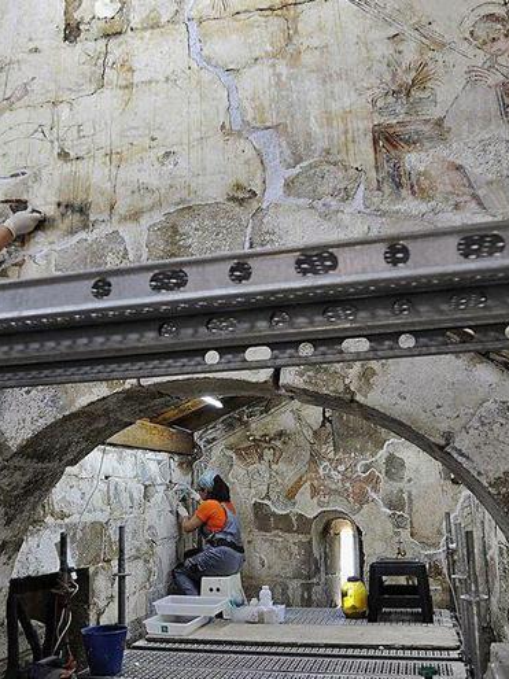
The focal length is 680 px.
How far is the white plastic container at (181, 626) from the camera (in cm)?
381.8
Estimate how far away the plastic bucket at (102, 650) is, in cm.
279.7
